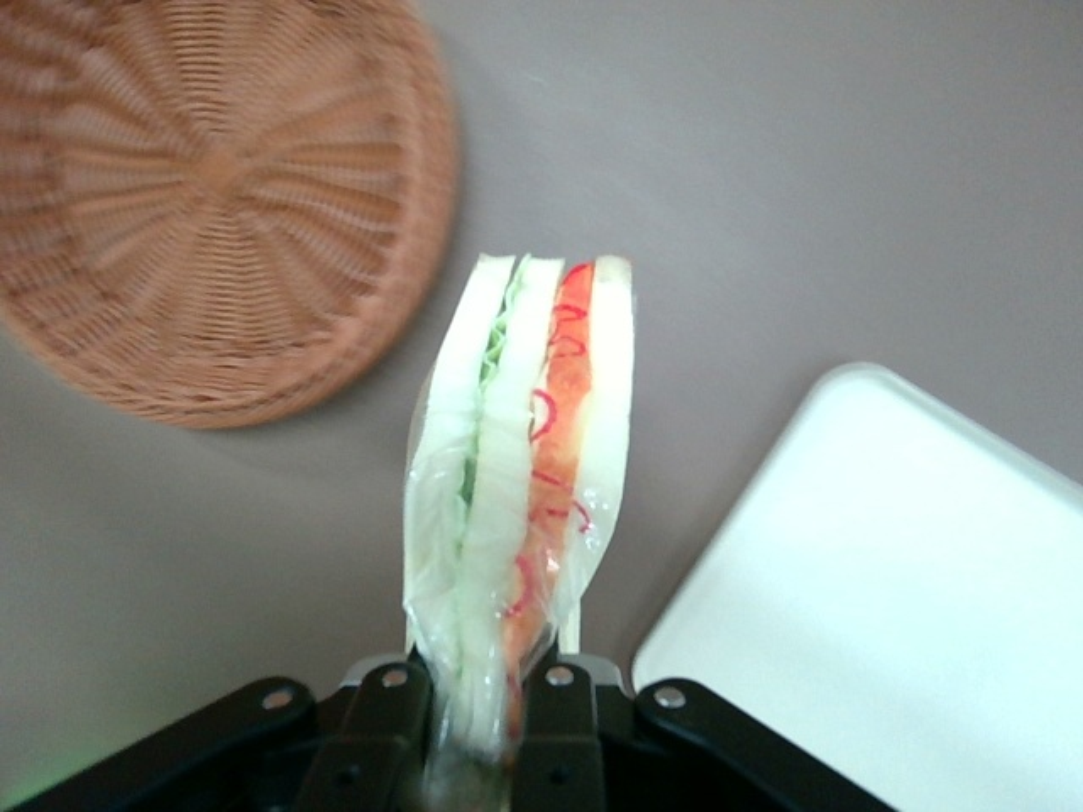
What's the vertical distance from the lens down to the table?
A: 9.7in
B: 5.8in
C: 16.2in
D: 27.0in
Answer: C
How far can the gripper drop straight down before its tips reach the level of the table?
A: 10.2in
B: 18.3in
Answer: A
